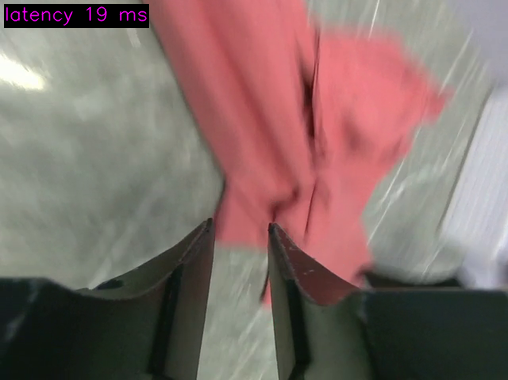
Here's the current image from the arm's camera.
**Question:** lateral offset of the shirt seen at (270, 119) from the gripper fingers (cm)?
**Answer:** Right 1.8 cm.

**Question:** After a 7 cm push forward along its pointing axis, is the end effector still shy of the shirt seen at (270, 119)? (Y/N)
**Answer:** Y.

